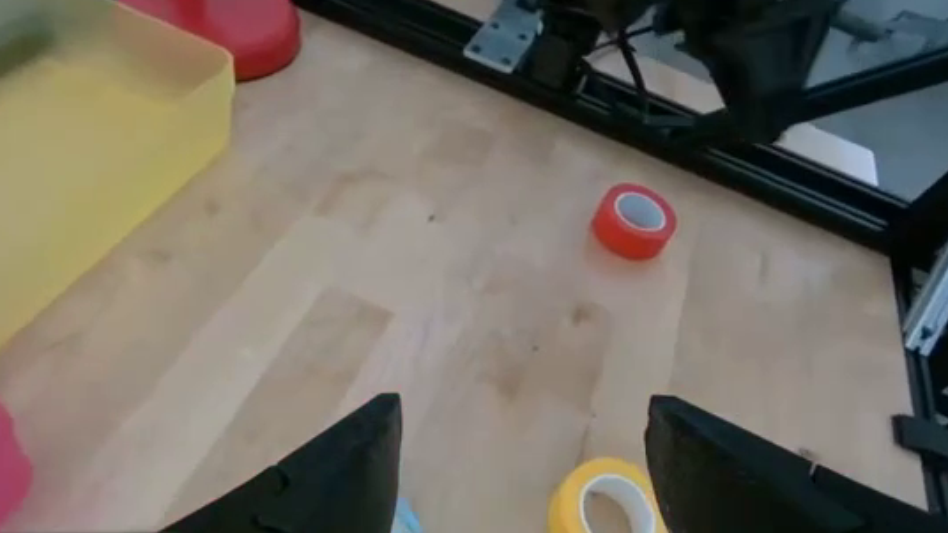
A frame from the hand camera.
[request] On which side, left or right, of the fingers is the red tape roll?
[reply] My answer: right.
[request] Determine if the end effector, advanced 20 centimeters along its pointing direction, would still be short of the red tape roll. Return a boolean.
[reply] True
